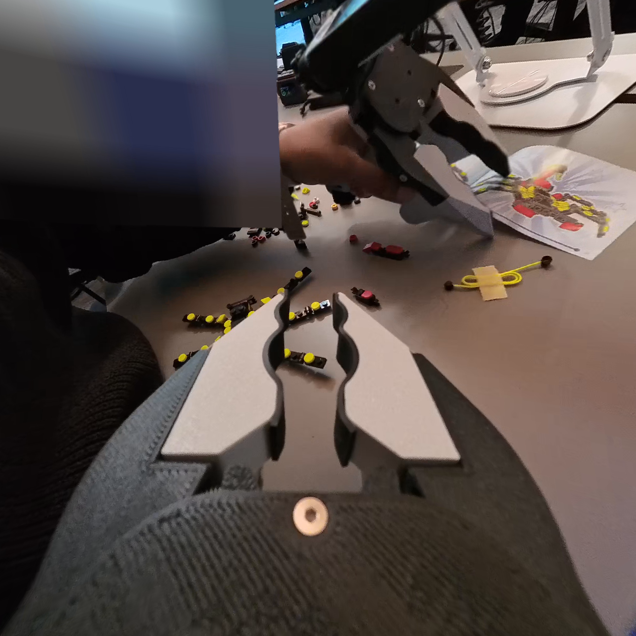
i need the depth for the spot at pixel (330, 323)
Roughly is fine. -> 0.25 metres
Would you say the spot at pixel (177, 367) sits under 0.62 metres away from the camera? Return a boolean. -> true
What distance is the spot at pixel (602, 441) from the camera at? Roughly is fine. -> 0.15 metres
Guess how far the spot at pixel (139, 345) is from the lens. Roughly is fine. -> 0.28 metres
the spot at pixel (225, 241) vs the spot at pixel (401, 475), which is further away -> the spot at pixel (225, 241)
